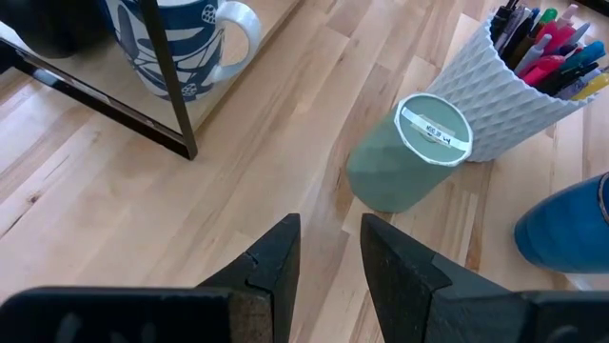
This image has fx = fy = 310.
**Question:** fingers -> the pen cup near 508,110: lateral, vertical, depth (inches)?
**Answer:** 7 in to the right, then 1 in up, then 7 in forward.

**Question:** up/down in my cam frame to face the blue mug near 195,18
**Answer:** Up.

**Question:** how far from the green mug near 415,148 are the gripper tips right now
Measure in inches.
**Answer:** 6 in.

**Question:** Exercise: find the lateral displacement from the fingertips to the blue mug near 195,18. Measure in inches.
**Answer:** 3 in to the left.

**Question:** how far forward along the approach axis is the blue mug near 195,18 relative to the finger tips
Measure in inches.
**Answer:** 5 in.

